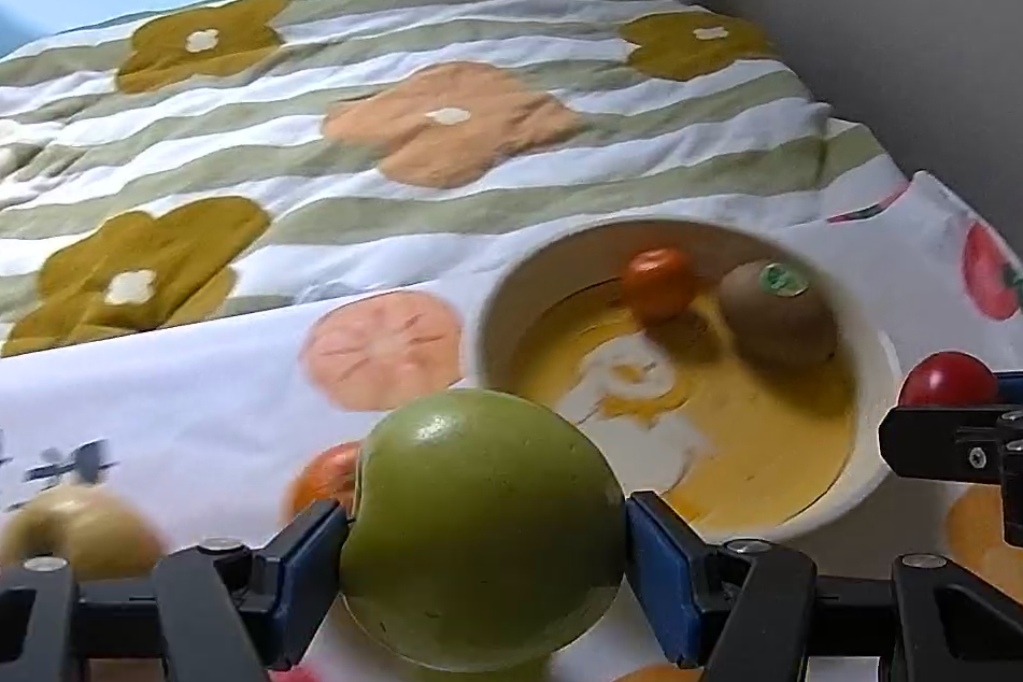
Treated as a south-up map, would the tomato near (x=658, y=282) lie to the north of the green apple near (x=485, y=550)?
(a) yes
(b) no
b
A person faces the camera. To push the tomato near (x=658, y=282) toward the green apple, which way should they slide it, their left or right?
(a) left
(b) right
b
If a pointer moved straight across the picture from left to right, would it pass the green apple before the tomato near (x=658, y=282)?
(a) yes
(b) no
a
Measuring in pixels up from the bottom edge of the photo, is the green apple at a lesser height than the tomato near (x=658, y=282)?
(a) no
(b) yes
b
